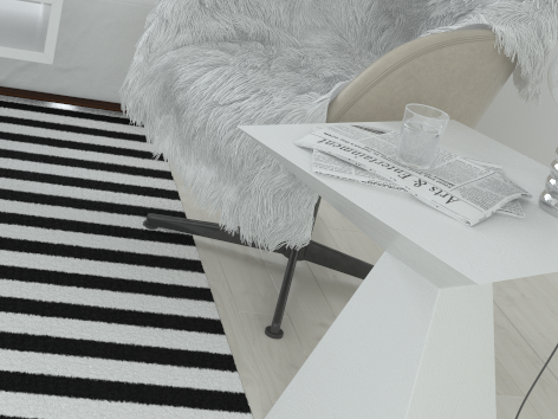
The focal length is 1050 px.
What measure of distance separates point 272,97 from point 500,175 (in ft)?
1.71

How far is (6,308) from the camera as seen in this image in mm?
1988

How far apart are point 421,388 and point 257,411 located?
36 centimetres

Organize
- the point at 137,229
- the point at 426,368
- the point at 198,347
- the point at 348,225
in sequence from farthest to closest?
the point at 348,225 > the point at 137,229 > the point at 198,347 > the point at 426,368

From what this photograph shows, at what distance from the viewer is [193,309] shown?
2.17 metres

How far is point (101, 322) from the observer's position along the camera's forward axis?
2.03 metres

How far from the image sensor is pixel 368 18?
2461mm

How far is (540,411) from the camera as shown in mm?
2145

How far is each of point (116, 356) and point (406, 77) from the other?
0.73 metres

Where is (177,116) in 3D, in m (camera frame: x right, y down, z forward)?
(-0.21, -0.19, 2.18)

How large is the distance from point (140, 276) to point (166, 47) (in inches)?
19.5

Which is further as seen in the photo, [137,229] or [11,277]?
[137,229]

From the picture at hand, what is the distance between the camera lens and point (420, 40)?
190cm

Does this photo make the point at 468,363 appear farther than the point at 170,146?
No

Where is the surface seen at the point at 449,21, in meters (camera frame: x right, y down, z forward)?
(0.38, -0.42, 2.37)

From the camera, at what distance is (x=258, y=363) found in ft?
6.69

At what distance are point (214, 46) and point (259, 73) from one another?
199 mm

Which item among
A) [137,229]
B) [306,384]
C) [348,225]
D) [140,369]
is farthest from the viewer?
[348,225]

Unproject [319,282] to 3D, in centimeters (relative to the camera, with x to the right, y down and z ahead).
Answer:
(9, 16, 243)

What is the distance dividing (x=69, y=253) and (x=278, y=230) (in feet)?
1.72

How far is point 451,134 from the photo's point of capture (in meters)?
1.89

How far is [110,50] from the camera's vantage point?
9.88 feet

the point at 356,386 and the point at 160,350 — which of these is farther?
the point at 160,350
